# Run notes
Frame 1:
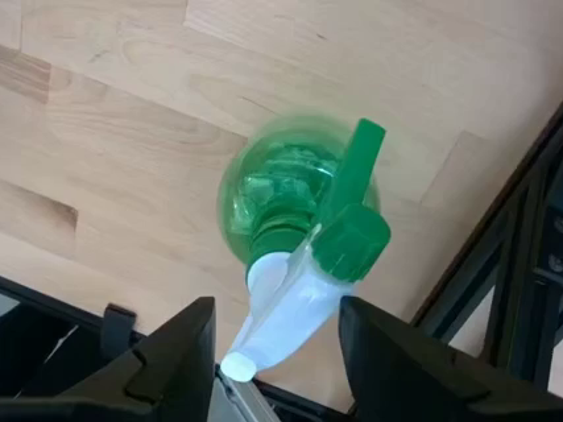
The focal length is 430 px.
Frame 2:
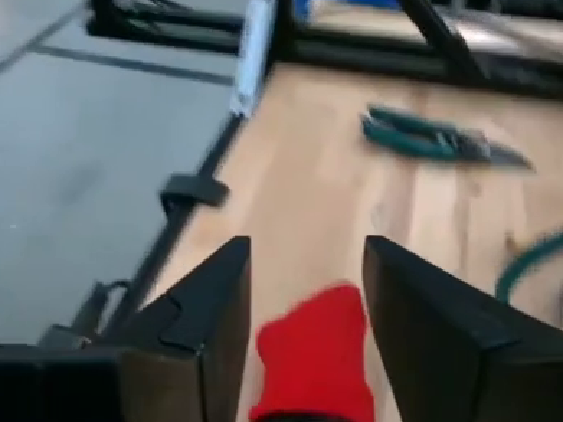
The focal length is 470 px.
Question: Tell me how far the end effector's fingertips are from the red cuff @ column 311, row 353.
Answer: 0.178 metres

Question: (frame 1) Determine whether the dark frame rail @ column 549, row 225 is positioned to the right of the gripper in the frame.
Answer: Yes

